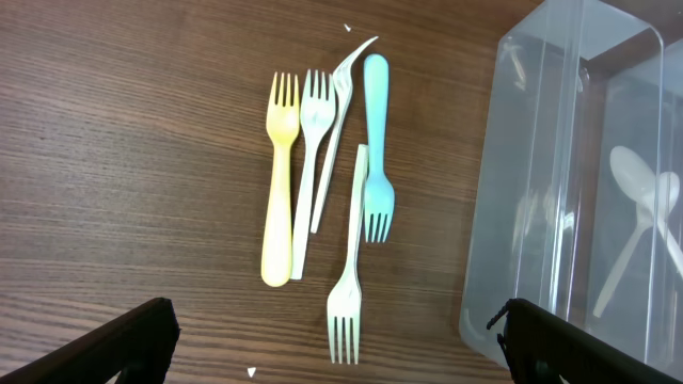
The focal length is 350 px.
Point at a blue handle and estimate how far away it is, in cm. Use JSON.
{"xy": [376, 74], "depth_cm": 29.1}
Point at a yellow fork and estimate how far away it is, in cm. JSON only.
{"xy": [283, 107], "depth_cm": 27.0}
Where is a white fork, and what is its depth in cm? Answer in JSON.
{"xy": [345, 294], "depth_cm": 26.3}
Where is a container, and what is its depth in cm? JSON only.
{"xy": [587, 92], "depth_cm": 35.7}
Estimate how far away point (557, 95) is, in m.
0.24
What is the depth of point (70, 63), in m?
0.24
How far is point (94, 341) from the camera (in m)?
0.07
